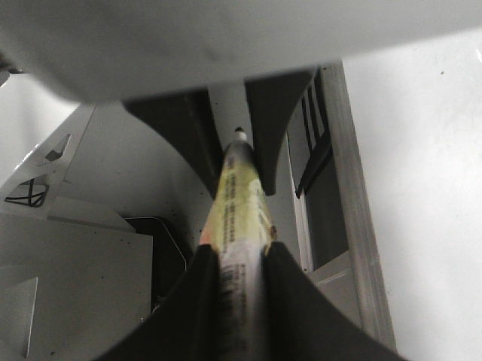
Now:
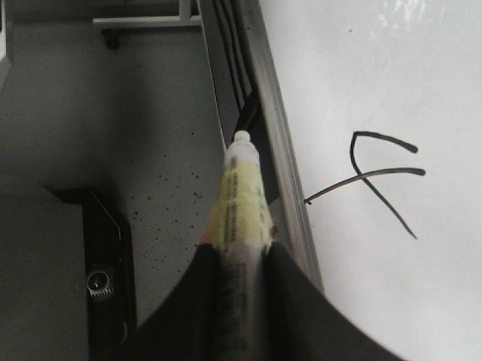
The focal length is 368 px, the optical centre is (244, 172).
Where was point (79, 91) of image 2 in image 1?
hidden
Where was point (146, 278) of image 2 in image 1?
hidden
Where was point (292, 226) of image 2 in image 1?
[364, 290]
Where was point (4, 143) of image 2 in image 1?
[92, 172]
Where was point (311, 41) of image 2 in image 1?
[393, 83]
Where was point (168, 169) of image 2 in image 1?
hidden
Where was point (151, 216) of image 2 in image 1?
hidden
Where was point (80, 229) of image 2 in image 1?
[148, 259]
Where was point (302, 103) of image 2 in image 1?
[380, 150]
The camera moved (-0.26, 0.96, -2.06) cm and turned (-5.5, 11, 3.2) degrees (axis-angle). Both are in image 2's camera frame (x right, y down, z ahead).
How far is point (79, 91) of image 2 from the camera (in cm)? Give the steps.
In image 1: hidden, so can't triangulate
Depth by eye ≈ 115.8 cm
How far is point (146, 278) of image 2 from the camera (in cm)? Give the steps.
In image 1: hidden, so can't triangulate
Depth by eye ≈ 101.9 cm
